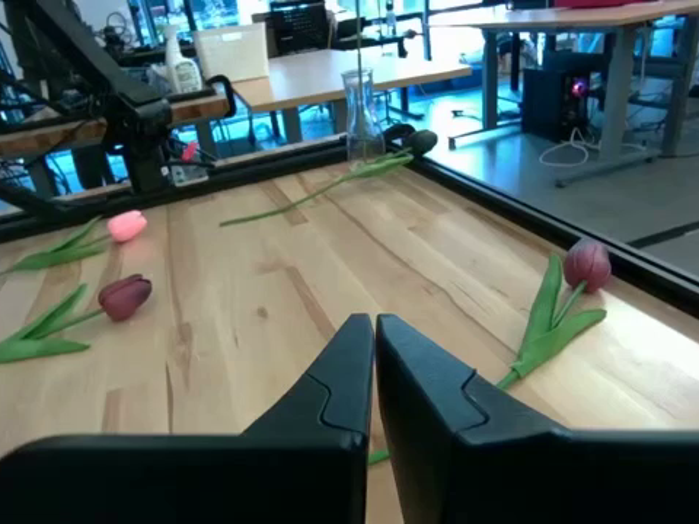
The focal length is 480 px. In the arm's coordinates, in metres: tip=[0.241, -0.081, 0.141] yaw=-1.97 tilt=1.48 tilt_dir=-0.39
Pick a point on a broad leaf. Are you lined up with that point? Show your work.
Broad leaf: at (13, 350)
Spot straight below the gripper: below the image
Error right in the image: about -0.305 m
Error up in the image: about 0.236 m
Image right, in the arm's axes = (cos(yaw), sin(yaw)) = (cos(-1.97), sin(-1.97)) = (-0.389, -0.921)
Image up, in the arm's axes = (-sin(yaw), cos(yaw)) = (0.921, -0.389)
Move = error right * image right + error up * image up = -0.305 * (-0.389, -0.921) + 0.236 * (0.921, -0.389) = (0.336, 0.189) m
New position = tip + move = (0.241, -0.081) + (0.336, 0.189) = (0.577, 0.108) m
Distance to move = sqrt(0.336^2 + 0.189^2) = 0.386 m
Lined up (within 0.02 m)? 0.386 >= 0.02, so no
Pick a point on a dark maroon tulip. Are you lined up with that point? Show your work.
Dark maroon tulip: at (124, 296)
Spot straight below the gripper: below the image
Error right in the image: about -0.216 m
Error up in the image: about 0.276 m
Image right, in the arm's axes = (cos(yaw), sin(yaw)) = (cos(-1.97), sin(-1.97)) = (-0.389, -0.921)
Image up, in the arm's axes = (-sin(yaw), cos(yaw)) = (0.921, -0.389)
Move = error right * image right + error up * image up = -0.216 * (-0.389, -0.921) + 0.276 * (0.921, -0.389) = (0.338, 0.092) m
New position = tip + move = (0.241, -0.081) + (0.338, 0.092) = (0.579, 0.011) m
Distance to move = sqrt(0.338^2 + 0.092^2) = 0.350 m
Lined up (within 0.02 m)? 0.350 >= 0.02, so no
